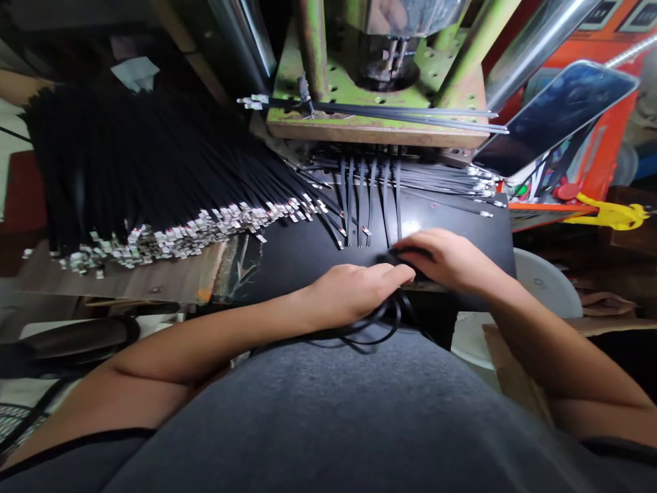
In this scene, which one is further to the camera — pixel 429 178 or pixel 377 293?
pixel 429 178

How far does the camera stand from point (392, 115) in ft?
0.79

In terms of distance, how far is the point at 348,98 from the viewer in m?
0.25

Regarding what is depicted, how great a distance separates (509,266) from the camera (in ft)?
1.02

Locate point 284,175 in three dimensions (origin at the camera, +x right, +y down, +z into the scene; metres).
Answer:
(-0.068, -0.151, 0.345)

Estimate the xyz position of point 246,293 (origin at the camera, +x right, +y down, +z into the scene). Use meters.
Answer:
(-0.118, 0.090, 0.322)

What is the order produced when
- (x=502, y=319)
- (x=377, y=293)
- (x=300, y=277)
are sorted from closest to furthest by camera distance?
1. (x=377, y=293)
2. (x=502, y=319)
3. (x=300, y=277)

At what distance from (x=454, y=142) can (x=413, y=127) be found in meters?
0.06

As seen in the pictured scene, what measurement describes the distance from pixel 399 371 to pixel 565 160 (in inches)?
22.44

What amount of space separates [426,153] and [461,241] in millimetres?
228

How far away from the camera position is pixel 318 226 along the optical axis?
33.7cm

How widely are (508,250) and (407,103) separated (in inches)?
12.26

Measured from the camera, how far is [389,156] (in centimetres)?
33.8

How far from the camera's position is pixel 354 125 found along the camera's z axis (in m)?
0.24

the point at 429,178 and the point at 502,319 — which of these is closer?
the point at 502,319

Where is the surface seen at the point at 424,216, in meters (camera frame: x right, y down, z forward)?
(0.160, -0.065, 0.339)

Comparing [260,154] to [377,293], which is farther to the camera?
[260,154]

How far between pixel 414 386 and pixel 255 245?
290 millimetres

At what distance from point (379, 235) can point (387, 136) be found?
17.2 centimetres

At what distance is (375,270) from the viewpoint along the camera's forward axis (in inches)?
8.68

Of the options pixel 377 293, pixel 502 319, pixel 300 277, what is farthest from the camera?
pixel 300 277

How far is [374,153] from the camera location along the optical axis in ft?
1.10

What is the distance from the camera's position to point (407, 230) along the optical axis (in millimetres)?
333
